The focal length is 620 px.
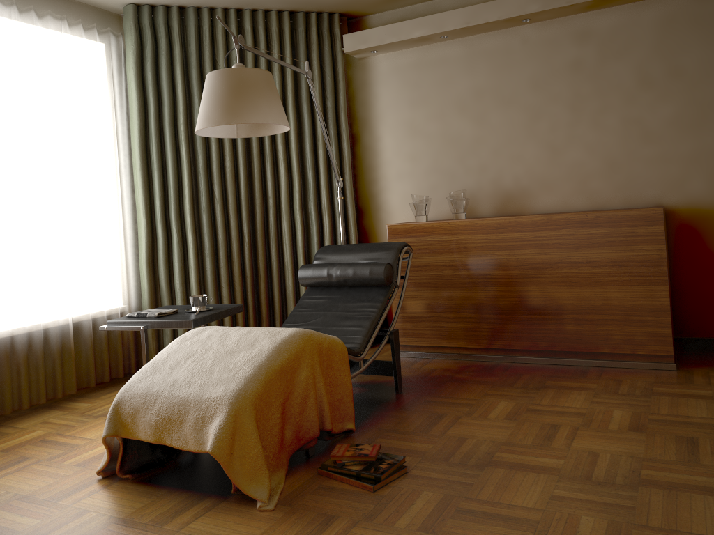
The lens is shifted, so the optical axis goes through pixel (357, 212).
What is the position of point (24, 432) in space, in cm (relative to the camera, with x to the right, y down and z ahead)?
(-167, 111, 308)

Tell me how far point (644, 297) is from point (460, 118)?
5.59 ft

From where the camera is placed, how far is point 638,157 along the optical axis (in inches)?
151

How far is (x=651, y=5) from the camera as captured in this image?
3.77 metres

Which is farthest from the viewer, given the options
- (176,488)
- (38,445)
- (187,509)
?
(38,445)

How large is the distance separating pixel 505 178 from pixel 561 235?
715 mm

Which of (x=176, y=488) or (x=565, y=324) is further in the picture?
(x=565, y=324)

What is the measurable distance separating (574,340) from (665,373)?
0.50 m

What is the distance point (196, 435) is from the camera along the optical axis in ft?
7.10

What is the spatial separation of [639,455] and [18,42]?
3703 millimetres

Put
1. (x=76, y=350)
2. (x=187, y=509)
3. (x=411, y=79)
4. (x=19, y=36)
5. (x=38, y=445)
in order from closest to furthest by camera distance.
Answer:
(x=187, y=509)
(x=38, y=445)
(x=19, y=36)
(x=76, y=350)
(x=411, y=79)

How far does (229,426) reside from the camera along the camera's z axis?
2116 mm

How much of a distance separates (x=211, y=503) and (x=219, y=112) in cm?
158

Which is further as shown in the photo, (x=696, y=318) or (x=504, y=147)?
(x=504, y=147)

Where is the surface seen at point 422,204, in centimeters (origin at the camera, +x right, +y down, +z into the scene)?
(44, -5, 414)

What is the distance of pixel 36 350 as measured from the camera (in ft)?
11.3

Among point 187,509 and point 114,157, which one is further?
point 114,157

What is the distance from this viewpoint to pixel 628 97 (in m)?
3.84

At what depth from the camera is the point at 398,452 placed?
2.50 meters

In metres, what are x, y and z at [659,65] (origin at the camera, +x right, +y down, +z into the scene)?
(1.85, -0.90, 3.75)

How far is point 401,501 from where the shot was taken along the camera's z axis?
207 centimetres

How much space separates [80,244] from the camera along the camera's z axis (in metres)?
3.76

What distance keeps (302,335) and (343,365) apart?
0.33 m
